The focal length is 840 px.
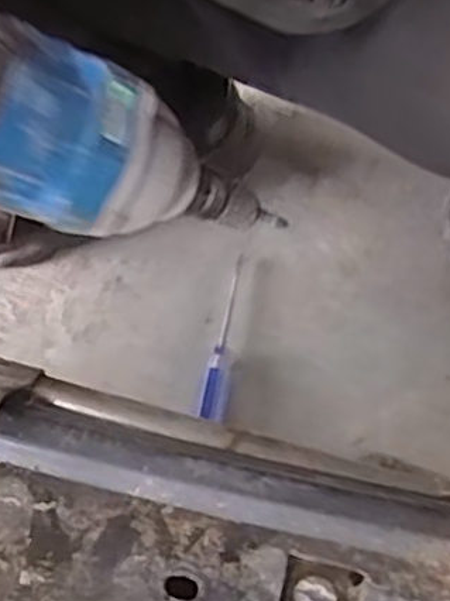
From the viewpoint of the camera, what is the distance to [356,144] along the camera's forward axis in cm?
73.9

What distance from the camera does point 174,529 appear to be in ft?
0.87

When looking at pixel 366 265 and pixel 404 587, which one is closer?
pixel 404 587

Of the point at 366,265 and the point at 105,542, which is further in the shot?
the point at 366,265

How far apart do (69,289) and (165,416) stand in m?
0.38

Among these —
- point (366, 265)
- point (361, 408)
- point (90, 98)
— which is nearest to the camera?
point (90, 98)

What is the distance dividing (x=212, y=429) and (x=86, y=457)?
0.07m

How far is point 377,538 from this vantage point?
0.27m

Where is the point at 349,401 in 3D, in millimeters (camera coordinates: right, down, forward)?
(90, 74, 609)

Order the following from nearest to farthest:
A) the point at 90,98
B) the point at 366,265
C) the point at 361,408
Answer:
1. the point at 90,98
2. the point at 361,408
3. the point at 366,265

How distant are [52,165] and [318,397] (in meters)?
0.39

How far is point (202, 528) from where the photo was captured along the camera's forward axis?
10.52 inches

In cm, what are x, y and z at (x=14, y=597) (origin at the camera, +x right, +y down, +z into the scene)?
(-6.4, 9.1, 24.7)

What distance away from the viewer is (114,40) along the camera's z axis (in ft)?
1.96

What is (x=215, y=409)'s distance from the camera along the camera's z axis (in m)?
0.59

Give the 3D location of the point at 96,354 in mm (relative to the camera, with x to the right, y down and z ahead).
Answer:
(-99, 42, 640)

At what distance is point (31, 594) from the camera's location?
0.815ft

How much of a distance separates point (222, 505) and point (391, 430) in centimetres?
34.4

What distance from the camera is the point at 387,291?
65.3cm

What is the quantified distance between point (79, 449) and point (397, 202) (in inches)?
19.04

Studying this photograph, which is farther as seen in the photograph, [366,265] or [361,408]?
[366,265]

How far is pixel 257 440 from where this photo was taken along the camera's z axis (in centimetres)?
32.4

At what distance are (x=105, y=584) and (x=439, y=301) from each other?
444 mm
